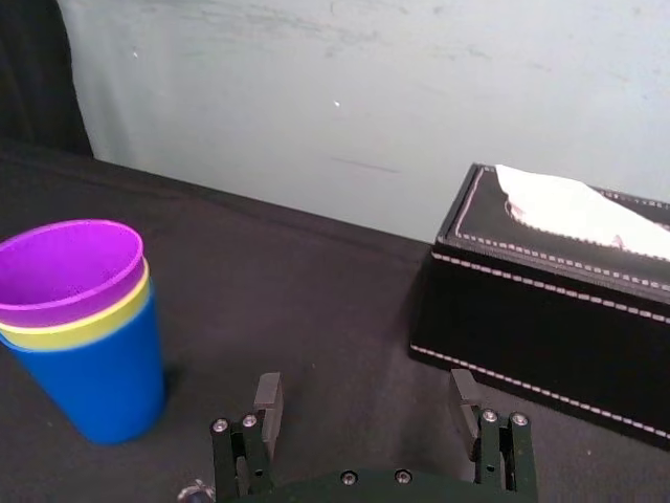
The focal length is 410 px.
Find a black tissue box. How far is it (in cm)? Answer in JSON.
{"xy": [557, 320], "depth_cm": 21.7}
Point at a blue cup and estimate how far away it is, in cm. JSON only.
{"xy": [106, 381], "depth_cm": 18.2}
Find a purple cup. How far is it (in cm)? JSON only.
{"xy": [66, 271], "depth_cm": 20.2}
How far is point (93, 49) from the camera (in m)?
0.77
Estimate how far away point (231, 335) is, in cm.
28.5
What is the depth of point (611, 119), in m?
0.50
